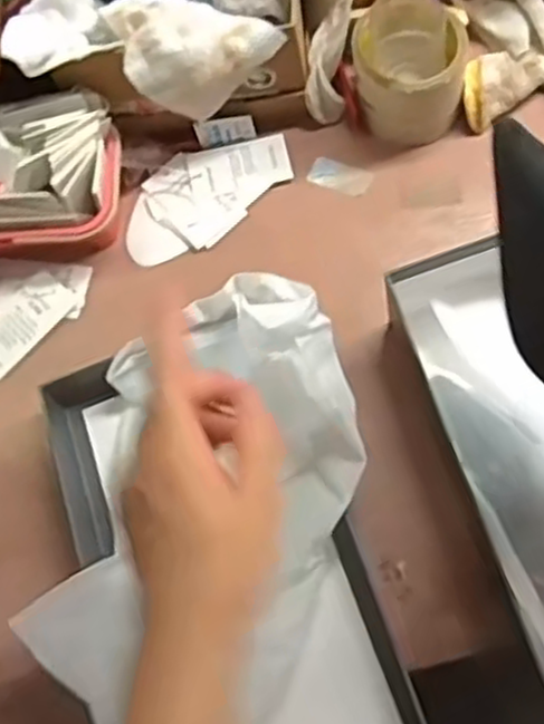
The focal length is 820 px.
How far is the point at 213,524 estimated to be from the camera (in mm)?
366

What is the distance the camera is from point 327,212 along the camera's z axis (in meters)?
0.627

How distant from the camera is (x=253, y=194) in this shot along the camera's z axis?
0.647m

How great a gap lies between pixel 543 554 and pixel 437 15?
365mm

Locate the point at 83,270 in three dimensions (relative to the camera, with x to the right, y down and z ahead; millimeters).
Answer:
(-141, -74, 656)

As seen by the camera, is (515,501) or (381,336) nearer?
(515,501)

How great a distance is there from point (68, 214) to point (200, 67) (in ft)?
0.463

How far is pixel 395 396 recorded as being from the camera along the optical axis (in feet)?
1.908

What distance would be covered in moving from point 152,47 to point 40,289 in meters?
0.205

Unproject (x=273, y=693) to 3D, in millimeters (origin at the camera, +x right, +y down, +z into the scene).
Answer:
(5, 188, 518)

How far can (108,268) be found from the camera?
0.654m

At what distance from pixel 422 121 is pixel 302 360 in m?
0.233

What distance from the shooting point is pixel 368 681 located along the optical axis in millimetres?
542

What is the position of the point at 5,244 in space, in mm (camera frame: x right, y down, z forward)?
(-188, -89, 621)

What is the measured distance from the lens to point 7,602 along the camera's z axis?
61.0 centimetres

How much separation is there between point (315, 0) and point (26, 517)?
1.446 ft

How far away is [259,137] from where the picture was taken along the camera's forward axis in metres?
0.654

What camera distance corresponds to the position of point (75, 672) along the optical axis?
517mm

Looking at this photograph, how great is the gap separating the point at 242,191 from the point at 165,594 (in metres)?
0.364

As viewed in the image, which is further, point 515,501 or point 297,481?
point 297,481
